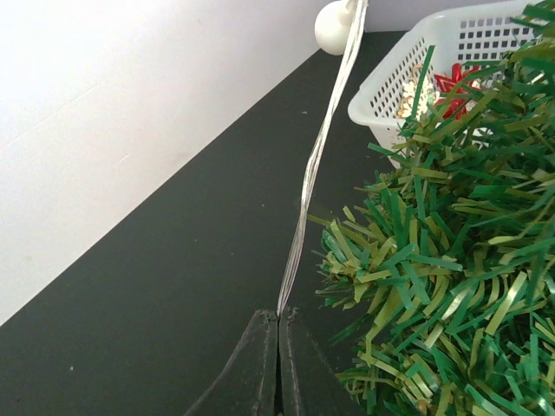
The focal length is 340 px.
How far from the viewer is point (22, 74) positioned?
43.2 cm

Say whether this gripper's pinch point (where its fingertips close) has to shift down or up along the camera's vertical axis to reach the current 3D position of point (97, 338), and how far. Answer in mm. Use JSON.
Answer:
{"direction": "down", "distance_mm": 126}

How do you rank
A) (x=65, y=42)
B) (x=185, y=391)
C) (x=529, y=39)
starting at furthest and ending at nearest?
1. (x=65, y=42)
2. (x=529, y=39)
3. (x=185, y=391)

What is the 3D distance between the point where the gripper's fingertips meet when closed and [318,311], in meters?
0.259

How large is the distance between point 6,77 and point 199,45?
0.285 meters

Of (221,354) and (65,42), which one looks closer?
(221,354)

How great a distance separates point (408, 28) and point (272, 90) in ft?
1.156

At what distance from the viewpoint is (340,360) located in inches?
11.90

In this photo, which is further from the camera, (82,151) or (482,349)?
(82,151)

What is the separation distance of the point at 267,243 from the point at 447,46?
376mm

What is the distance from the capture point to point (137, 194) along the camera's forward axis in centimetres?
59.2

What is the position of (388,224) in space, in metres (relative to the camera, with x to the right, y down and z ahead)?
(0.028, 0.003, 0.086)

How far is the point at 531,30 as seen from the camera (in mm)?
420

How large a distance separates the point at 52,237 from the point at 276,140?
0.384 metres

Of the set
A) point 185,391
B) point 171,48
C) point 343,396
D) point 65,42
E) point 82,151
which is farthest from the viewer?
point 171,48

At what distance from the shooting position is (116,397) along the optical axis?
35.3 cm

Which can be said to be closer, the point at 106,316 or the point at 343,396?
the point at 343,396

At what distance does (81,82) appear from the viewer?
18.91 inches

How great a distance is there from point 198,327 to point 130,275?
0.158 meters

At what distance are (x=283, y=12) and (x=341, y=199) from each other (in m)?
0.467

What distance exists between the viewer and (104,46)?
1.594 feet

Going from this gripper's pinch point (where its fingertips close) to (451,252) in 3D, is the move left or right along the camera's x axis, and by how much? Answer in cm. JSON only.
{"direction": "right", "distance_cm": 4.1}

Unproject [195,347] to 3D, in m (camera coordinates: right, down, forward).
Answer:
(-0.089, 0.146, 0.362)

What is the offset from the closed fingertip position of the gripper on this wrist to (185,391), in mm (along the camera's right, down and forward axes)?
(-93, 145, 237)

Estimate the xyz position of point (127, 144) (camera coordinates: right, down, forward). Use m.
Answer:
(-0.248, -0.108, 0.553)

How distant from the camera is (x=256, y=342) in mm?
71

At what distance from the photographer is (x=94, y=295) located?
47.2 centimetres
